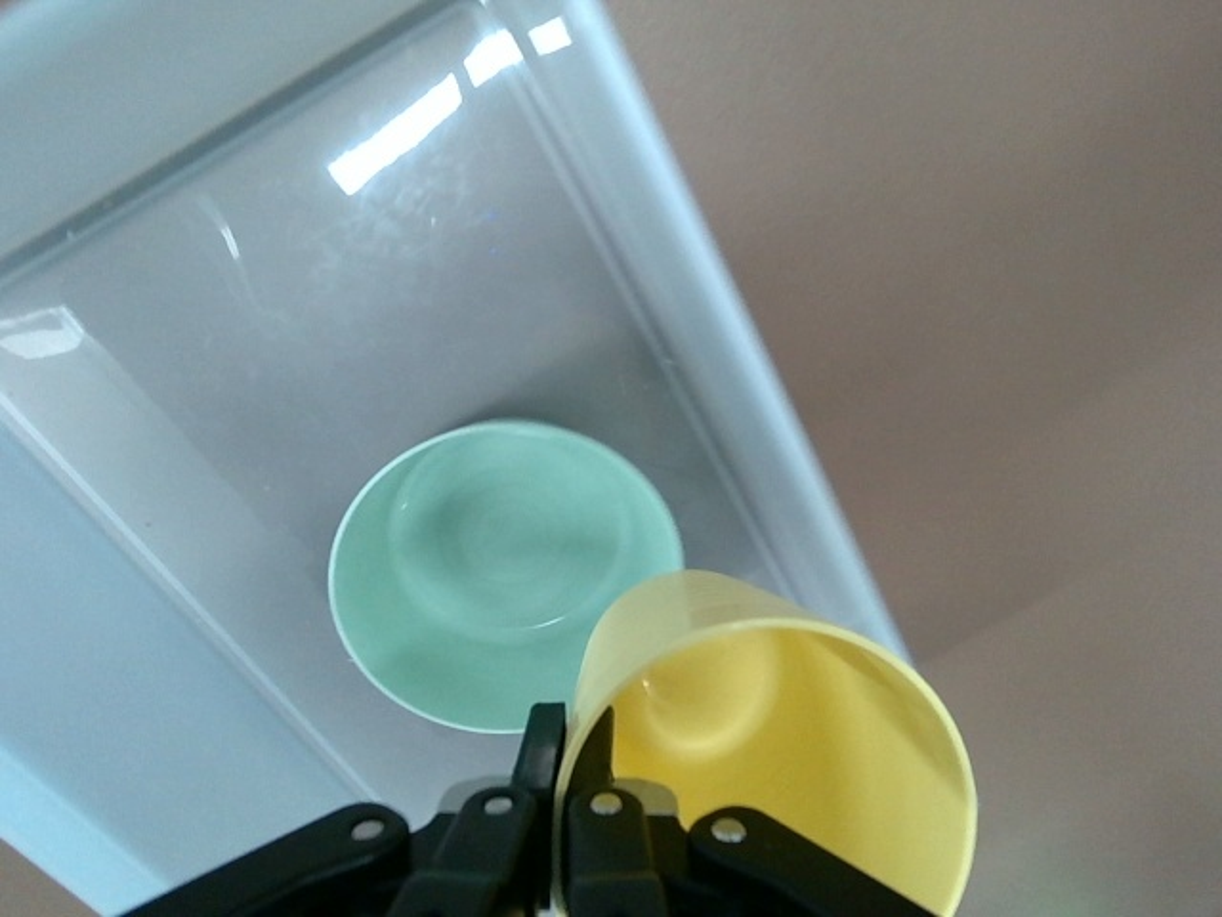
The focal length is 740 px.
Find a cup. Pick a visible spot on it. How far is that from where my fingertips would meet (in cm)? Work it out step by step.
Where the fingertips would meet: pixel (570, 746), depth ≈ 16.4 cm
Cup: pixel (757, 705), depth ≈ 21.0 cm
Forward = object depth - fingertip depth = 21.0 - 16.4 = 4.6 cm
Right of the fingertips ≈ 5.0 cm
Down from the fingertips ≈ 0.6 cm
Straight-line distance = √(forward² + right² + down²) = √(4.6² + 5.0² + 0.6²) = 6.8 cm
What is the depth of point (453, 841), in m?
0.107
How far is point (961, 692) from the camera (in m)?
0.362
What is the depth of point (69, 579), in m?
0.260
